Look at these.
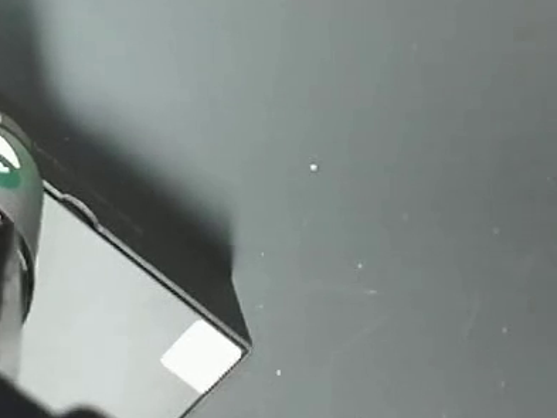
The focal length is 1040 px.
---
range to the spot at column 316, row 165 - 0.525 metres
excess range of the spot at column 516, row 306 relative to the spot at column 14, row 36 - 0.095 metres
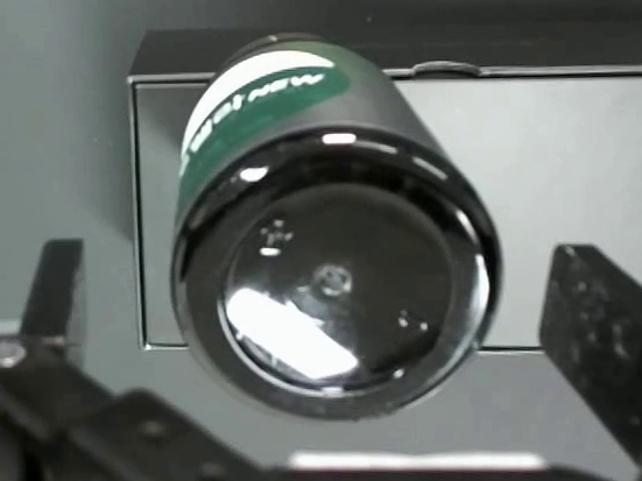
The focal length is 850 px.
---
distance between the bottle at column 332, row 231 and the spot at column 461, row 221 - 0.023 metres
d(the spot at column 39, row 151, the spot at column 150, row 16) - 0.076 metres
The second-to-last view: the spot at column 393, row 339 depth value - 0.566 metres
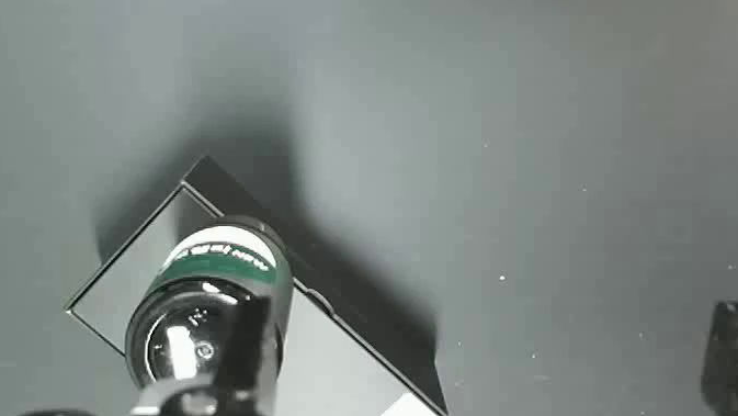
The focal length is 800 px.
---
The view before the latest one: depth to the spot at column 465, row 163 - 0.286 metres
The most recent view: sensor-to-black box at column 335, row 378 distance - 0.449 metres
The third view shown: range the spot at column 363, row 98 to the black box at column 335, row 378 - 0.167 metres
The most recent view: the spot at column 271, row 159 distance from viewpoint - 0.495 metres
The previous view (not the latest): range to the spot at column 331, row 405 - 0.177 metres
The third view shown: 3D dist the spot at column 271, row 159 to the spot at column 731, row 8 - 0.285 metres
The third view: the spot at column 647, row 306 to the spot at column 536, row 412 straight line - 0.101 metres
